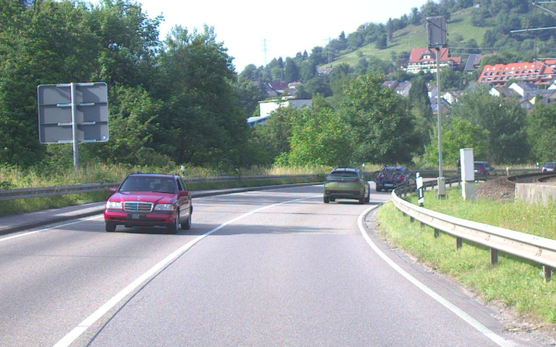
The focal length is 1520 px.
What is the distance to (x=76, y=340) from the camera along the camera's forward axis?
13174 mm

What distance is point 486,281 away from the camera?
1938 cm

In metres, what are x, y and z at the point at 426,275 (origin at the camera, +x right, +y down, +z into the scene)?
(2.10, 1.44, 21.56)

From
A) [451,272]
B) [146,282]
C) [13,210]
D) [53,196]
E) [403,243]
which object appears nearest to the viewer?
[146,282]

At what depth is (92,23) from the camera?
70137mm

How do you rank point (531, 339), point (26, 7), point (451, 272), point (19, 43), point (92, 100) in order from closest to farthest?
point (531, 339) → point (451, 272) → point (92, 100) → point (26, 7) → point (19, 43)

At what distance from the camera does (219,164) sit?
254ft

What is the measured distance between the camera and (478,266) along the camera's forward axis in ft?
70.4

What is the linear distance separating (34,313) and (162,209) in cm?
2133

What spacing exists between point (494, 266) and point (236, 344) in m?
8.55

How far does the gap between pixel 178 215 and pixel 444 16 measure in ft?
56.9

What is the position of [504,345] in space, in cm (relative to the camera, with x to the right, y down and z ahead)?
(198, 149, 1326)

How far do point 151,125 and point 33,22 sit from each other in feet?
35.2

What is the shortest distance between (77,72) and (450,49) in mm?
24456

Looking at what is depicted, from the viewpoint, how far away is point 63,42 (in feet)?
226

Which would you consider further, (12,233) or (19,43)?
(19,43)

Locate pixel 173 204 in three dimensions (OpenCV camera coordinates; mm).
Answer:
(-2509, 741, 36597)

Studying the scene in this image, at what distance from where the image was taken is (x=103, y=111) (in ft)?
195

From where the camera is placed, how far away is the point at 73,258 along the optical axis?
24.2 metres

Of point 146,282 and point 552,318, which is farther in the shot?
point 146,282

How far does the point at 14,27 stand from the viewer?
65103 mm

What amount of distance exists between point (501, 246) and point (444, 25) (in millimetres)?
28605
